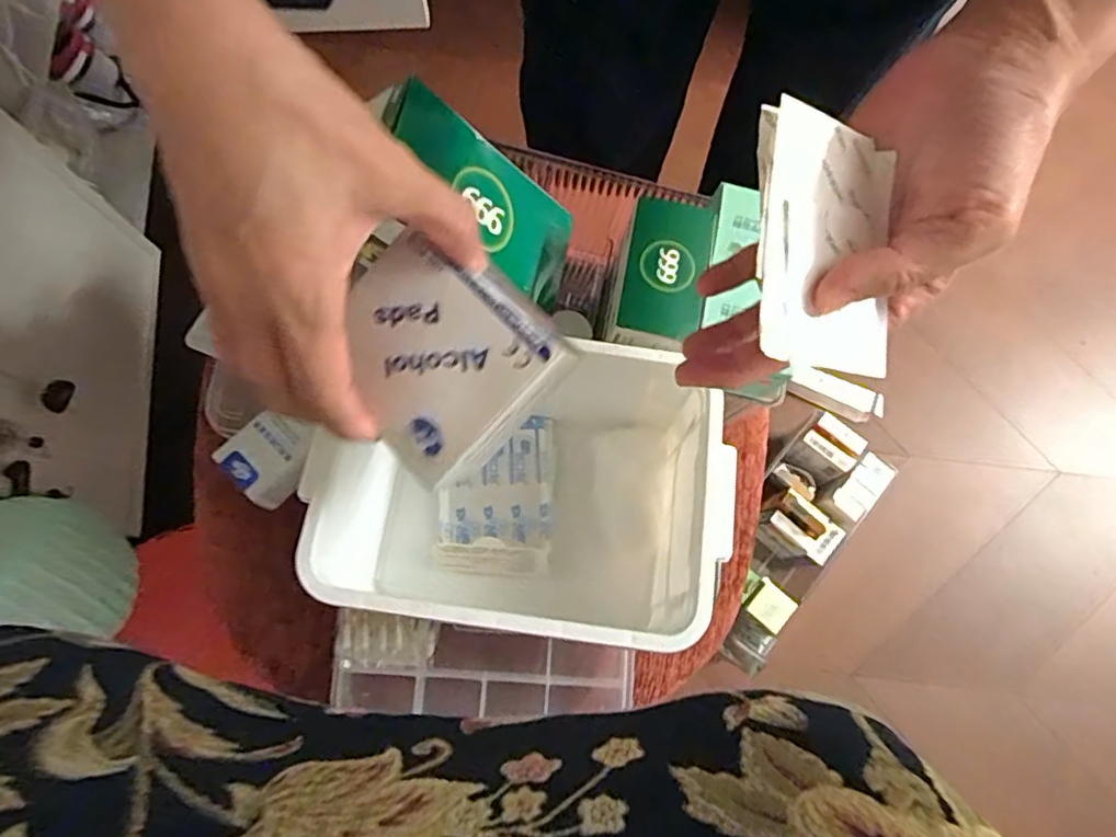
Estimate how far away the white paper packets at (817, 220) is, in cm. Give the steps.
Opposite edges: (826, 113), (815, 368)
Actual size ≈ 9.5 cm
Apparent size = √((826 - 815)² + (368 - 113)²) = 255 px
Focal length ≈ 640 px
Depth = focal length · actual size / apparent size = 640 · 9.5 / 255 = 23.8 cm
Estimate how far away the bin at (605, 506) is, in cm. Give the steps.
Opposite edges: (311, 495), (733, 495)
Actual size ≈ 26.1 cm
Apparent size = 733 - 311 = 422 px
Depth = focal length · actual size / apparent size = 640 · 26.1 / 422 = 39.6 cm
